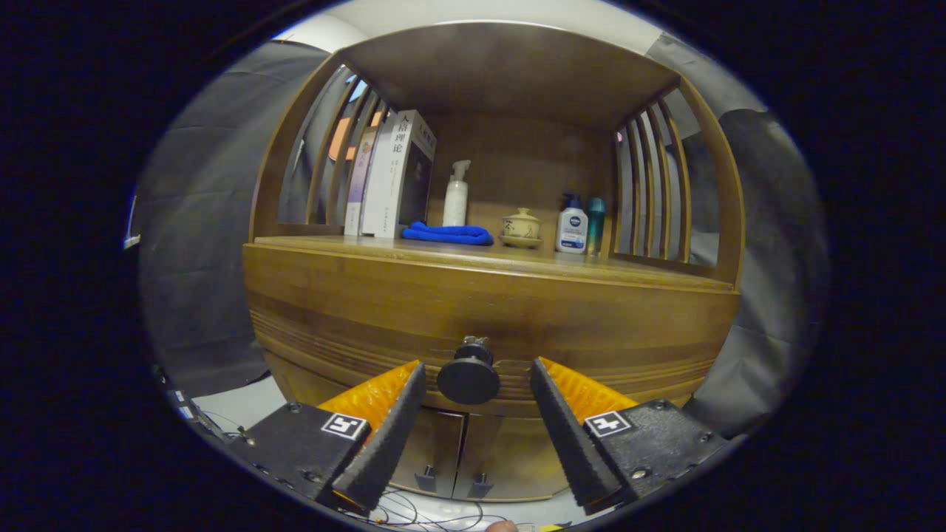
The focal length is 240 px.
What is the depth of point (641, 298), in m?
0.15
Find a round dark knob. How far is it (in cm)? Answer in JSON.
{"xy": [468, 377], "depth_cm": 11.5}
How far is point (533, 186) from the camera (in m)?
0.48
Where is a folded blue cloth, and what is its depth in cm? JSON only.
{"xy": [448, 234], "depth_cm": 36.3}
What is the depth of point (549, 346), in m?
0.16
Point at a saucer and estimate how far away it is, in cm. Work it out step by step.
Pixel: (520, 242)
Edges: (501, 239), (539, 244)
Apparent span = sqrt((539 - 501)^2 + (244 - 239)^2) = 38 px
Physical span: about 7.1 cm
Distance from the camera = focal length * physical span / apparent span = 240 * 7.1 / 38 = 44.8 cm
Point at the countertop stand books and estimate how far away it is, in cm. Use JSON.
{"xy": [392, 174], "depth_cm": 33.4}
